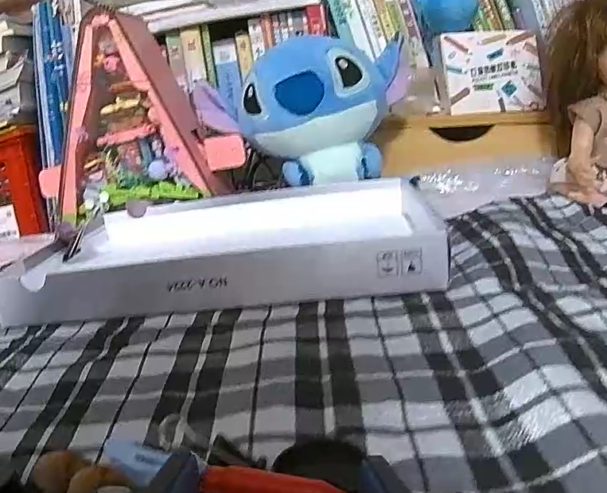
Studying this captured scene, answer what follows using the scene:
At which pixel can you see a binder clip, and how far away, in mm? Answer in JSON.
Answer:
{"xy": [225, 450], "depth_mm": 195}

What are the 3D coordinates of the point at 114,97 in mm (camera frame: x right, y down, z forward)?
(-190, -157, 577)

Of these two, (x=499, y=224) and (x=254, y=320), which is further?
(x=499, y=224)

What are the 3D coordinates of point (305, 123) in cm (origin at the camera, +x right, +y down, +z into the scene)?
(0.2, -11.7, 55.6)

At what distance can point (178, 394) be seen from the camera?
26.0 cm

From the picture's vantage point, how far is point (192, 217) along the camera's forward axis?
1.865 ft

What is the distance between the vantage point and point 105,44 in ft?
1.81

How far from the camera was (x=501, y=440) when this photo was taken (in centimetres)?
20.4

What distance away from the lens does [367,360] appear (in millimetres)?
273

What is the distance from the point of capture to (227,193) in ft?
2.02

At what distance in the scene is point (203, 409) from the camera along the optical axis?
246 mm

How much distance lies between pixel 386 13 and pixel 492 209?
347 mm

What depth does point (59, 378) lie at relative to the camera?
0.29 m

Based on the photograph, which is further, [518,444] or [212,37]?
[212,37]

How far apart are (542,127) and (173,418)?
0.57 meters

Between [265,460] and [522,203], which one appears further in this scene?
[522,203]

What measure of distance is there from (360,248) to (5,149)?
504 millimetres

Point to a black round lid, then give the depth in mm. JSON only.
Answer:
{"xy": [321, 458], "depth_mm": 196}

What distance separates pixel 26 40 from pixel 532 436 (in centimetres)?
69.9
